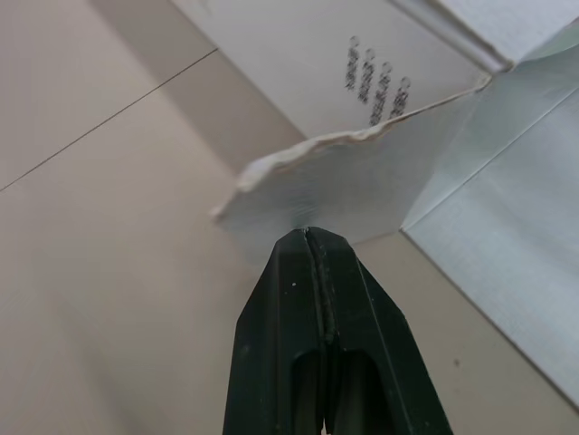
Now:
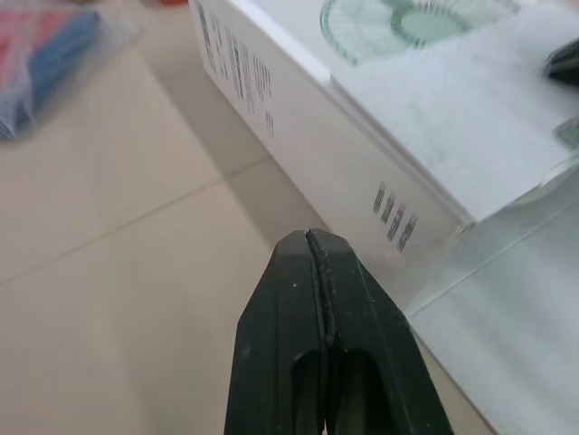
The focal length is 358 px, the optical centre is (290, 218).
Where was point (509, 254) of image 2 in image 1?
[538, 128]
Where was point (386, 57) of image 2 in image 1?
out of view
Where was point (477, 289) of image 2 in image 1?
[497, 180]
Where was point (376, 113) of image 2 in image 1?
out of view
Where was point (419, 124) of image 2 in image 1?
out of view
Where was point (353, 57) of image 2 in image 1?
out of view
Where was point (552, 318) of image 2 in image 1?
out of view
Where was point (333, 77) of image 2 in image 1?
out of view
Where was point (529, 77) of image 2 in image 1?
out of view
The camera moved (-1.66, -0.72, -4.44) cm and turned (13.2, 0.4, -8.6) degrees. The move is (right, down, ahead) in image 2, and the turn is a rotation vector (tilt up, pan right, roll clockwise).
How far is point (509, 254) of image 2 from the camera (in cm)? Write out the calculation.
In image 1: (538, 128)
Lens distortion: small
With the camera's turn undone = (538, 128) rotated by (-13.2, -0.4, 8.6) degrees = (534, 249)
Shift in x = 534 - 509 = 25 px
Pixels from centre = 534 - 290 = 244 px
Depth = (focal length × move right - pixels from centre × move ahead) / shift = (358 × (-1.66) - 244 × (-4.44)) / 25 = (-594.28 - (-1083.36)) / 25 = 489.08 / 25 = 19.6 cm
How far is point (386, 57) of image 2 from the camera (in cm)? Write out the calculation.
In image 1: out of view, so can't triangulate
Depth ≈ 16.4 cm
